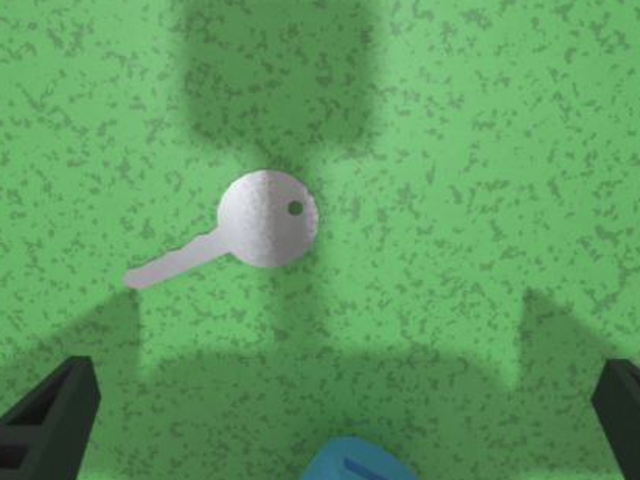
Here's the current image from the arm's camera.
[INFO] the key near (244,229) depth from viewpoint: 0.16 meters
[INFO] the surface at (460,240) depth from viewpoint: 0.16 meters
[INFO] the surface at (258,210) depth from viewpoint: 0.16 meters
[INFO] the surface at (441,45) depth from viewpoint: 0.15 meters
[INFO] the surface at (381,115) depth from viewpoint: 0.15 meters
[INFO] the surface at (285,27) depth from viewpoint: 0.15 meters
